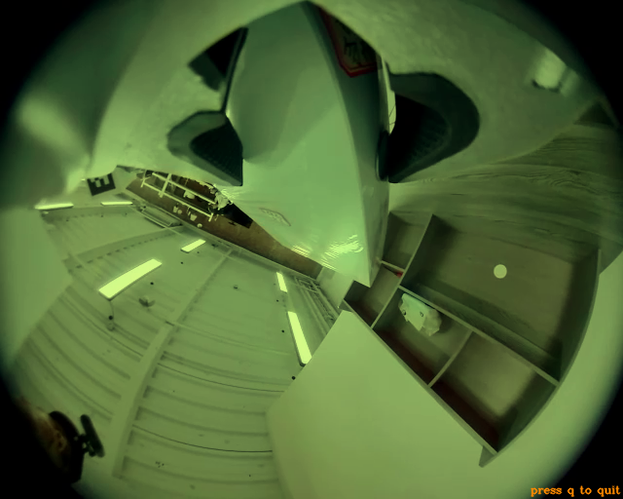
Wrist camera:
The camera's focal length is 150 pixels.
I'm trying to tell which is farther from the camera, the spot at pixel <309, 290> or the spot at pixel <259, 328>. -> The spot at pixel <309, 290>.
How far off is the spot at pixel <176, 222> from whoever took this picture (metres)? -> Around 3.99m.
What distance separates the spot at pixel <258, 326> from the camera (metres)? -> Around 2.47m.
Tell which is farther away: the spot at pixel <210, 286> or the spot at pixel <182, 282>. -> The spot at pixel <210, 286>.
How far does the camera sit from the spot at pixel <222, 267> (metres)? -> Around 3.77m.
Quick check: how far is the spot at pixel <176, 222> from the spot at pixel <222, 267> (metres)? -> Around 2.61m.
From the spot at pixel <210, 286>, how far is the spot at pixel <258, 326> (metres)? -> Around 1.39m.
